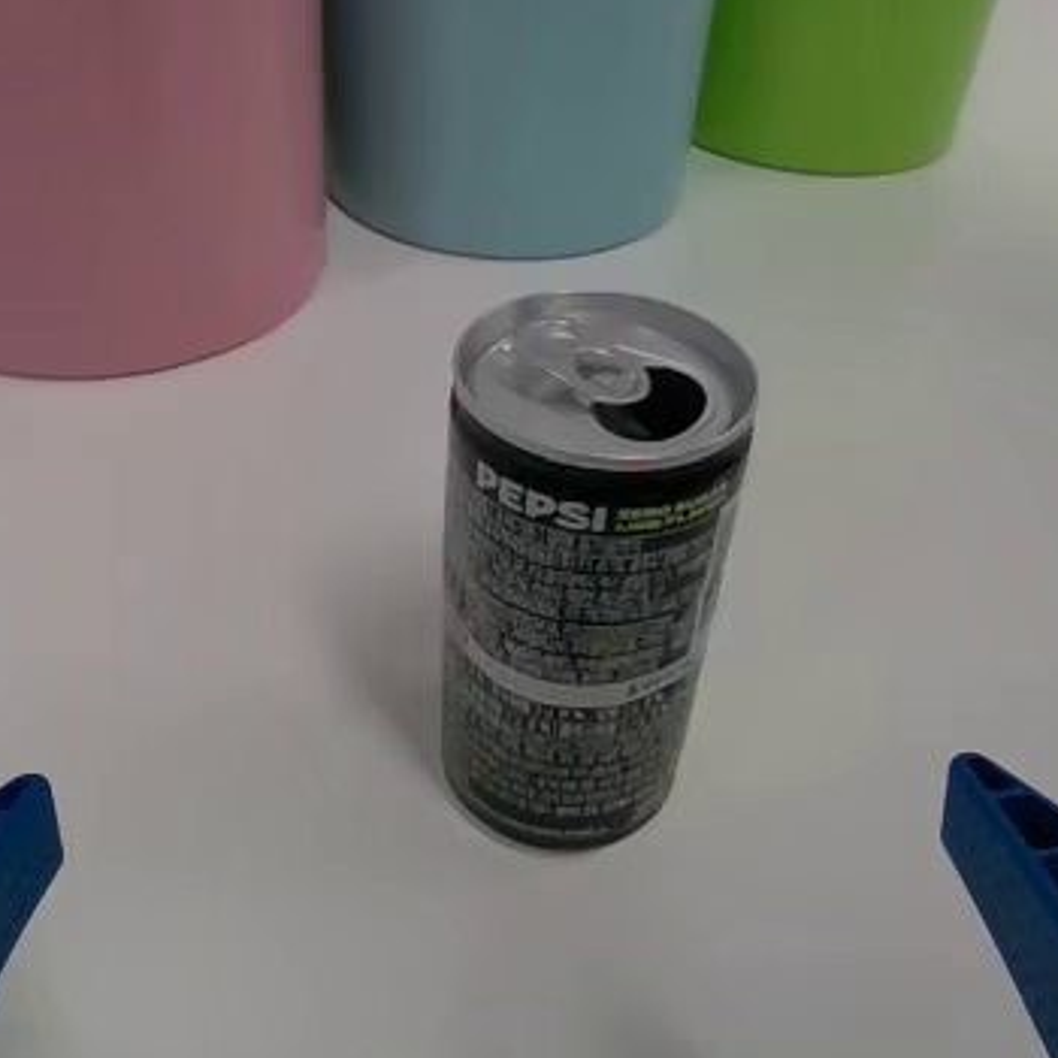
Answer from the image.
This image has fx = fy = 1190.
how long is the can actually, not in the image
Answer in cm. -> 11.1 centimeters
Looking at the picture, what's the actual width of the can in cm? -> 5.0 centimeters
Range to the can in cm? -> 19.9 centimeters
